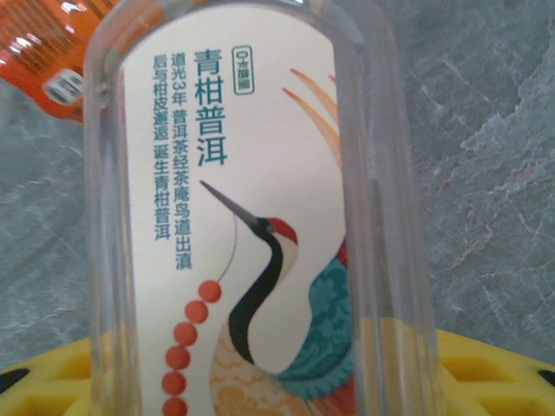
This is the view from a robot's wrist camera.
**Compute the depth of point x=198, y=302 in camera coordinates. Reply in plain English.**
The z-distance from the camera to point x=198, y=302 is 5.3 centimeters.

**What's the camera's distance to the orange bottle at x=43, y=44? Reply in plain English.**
The camera depth at the orange bottle at x=43, y=44 is 12.3 centimeters.

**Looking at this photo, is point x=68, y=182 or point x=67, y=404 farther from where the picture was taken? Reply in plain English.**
Seen from the camera, of point x=68, y=182 and point x=67, y=404 the further one is point x=68, y=182.

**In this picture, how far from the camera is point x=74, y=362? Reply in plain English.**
Measured from the camera, point x=74, y=362 is 6.8 centimeters away.

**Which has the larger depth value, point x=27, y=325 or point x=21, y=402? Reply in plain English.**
When point x=27, y=325 and point x=21, y=402 are compared by camera distance, the farther is point x=27, y=325.

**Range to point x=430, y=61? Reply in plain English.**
Point x=430, y=61 is at a depth of 14.6 centimeters.

